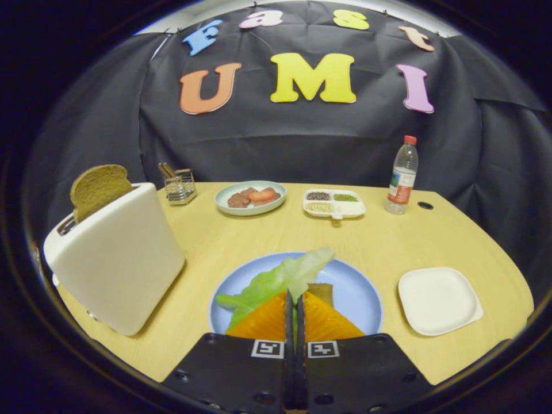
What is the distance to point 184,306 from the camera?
206 mm

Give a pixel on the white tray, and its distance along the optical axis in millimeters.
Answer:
(438, 300), 155 millimeters

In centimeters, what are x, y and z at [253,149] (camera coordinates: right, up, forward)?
(-10.5, 28.7, 77.0)

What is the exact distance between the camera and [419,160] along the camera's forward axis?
0.653 m

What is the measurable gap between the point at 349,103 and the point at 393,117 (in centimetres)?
21.2

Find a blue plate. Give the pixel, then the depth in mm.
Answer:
(357, 293), 200 mm

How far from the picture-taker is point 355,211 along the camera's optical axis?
43.7 centimetres

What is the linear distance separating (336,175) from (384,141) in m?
0.287

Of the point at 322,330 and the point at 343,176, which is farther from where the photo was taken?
the point at 343,176

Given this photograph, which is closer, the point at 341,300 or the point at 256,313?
the point at 256,313

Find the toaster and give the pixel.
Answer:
(116, 259)

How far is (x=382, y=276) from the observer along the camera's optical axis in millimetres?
240

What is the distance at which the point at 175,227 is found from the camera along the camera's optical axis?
0.428 metres

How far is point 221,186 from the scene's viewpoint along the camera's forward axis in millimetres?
702

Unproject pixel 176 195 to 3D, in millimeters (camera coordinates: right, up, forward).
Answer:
(-318, 42, 527)

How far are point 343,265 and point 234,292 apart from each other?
160 mm

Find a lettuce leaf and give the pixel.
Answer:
(280, 282)

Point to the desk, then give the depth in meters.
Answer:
(297,236), 0.379 meters

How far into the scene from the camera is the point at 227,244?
0.359 meters

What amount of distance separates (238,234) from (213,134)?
23.90 inches

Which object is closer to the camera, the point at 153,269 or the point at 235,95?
the point at 153,269

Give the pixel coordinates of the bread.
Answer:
(321, 292)

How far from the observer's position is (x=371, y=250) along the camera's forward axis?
309 millimetres
